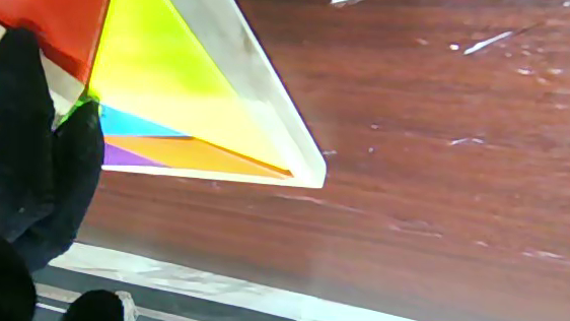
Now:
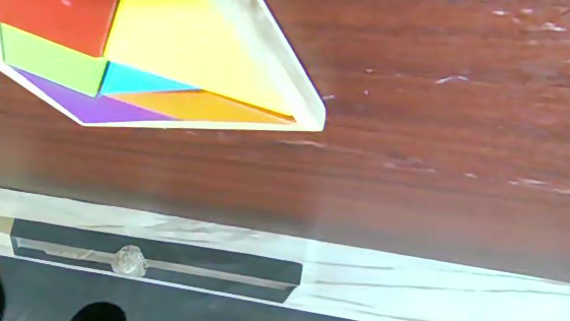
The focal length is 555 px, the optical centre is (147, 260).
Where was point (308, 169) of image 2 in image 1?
[307, 225]
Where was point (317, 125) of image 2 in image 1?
[317, 181]
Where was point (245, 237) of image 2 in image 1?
[241, 289]
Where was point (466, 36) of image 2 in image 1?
[484, 95]
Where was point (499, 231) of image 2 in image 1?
[509, 303]
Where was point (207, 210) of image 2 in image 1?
[201, 260]
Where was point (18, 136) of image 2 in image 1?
hidden
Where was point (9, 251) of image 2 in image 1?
out of view
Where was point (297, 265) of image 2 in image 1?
out of view
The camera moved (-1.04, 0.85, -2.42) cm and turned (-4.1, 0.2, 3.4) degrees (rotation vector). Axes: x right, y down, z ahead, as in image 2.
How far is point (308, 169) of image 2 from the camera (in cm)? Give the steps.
Same point in image 1: (307, 225)
Lens distortion: small
With the camera's turn undone = (307, 225) rotated by (4.1, -0.2, -3.4) degrees = (303, 175)
Shift in y = 175 − 169 = 6 px, too small to triangulate
Depth ≈ 35.3 cm
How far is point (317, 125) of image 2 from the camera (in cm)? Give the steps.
Same point in image 1: (317, 181)
Lens distortion: small
With the camera's turn undone = (317, 181) rotated by (4.1, -0.2, -3.4) degrees = (311, 130)
Shift in x = 311 − 317 = -6 px, too small to triangulate
Depth ≈ 27.4 cm
